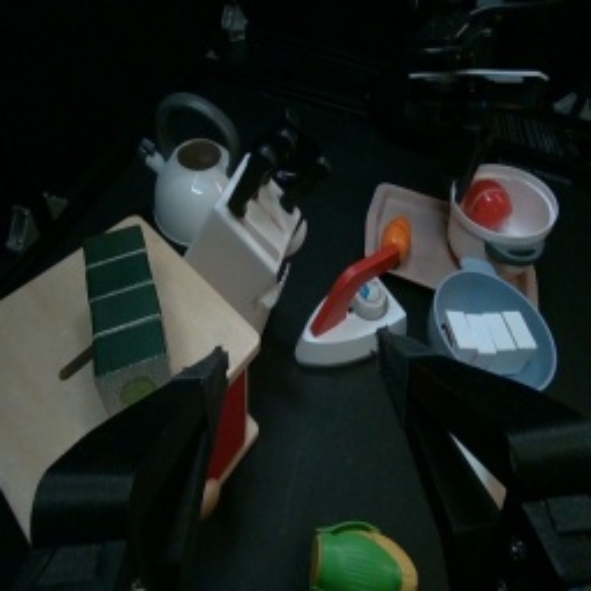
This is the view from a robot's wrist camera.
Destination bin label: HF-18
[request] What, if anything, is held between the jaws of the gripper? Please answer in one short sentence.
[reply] The gripper is not holding anything.
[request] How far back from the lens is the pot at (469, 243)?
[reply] The estimated depth of the pot at (469, 243) from the camera is 50.0cm.
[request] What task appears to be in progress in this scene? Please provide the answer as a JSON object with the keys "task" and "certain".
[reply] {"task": "possibly picking up or arranging toy household items", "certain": false}
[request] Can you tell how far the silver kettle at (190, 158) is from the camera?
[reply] The silver kettle at (190, 158) sits 47.1cm from the camera.
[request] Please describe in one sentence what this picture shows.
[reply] The picture shows a robotic gripper above a dark surface holding toy household items, including a kettle, a knife block, an iron, a pot and a blue bowl, beside a wooden box with a green block on top.
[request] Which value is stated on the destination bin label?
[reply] HF-18
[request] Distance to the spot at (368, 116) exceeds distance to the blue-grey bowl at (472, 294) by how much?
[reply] Along the optical axis, the spot at (368, 116) lies beyond the blue-grey bowl at (472, 294) by 25.9cm.
